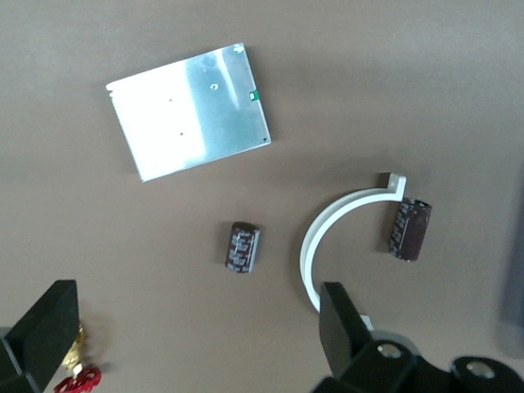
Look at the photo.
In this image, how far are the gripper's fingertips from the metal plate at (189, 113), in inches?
9.5 inches
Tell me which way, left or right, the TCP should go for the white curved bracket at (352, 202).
Right
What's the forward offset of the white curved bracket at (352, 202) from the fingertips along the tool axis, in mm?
258 millimetres
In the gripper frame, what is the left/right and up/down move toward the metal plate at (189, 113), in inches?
0.9 inches to the left / 3.0 inches up
